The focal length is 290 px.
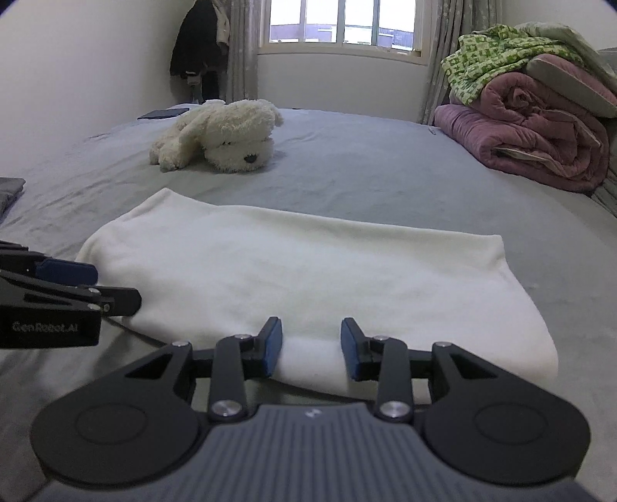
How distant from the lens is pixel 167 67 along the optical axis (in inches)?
67.26

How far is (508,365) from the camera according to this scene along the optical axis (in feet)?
0.41

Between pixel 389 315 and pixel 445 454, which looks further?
pixel 389 315

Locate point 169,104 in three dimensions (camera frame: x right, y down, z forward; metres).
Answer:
(-1.175, -1.261, 1.920)

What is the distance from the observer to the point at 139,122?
1.07 metres

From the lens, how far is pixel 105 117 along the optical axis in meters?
1.33

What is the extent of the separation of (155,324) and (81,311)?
57 millimetres

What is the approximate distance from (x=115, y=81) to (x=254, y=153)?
5.823 ft

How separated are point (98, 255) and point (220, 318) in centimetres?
13.4

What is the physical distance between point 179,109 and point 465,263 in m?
1.58

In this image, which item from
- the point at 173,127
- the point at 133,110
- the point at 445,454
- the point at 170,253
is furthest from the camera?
the point at 133,110

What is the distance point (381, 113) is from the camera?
2.01 m

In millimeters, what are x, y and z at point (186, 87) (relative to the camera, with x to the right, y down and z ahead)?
(-1099, -1490, 2037)

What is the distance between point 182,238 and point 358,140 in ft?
1.85

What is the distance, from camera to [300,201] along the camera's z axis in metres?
0.34

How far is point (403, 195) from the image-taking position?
38.0 centimetres

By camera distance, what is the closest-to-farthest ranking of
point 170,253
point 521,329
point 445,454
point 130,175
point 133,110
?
point 445,454, point 521,329, point 170,253, point 130,175, point 133,110

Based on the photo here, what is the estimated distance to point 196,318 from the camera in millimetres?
151

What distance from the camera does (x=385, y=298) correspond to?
0.19 m

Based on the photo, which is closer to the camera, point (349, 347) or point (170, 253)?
point (349, 347)

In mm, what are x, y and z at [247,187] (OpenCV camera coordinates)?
(-87, -95, 378)

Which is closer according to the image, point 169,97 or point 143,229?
point 143,229

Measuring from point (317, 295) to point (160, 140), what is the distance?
48.4 cm
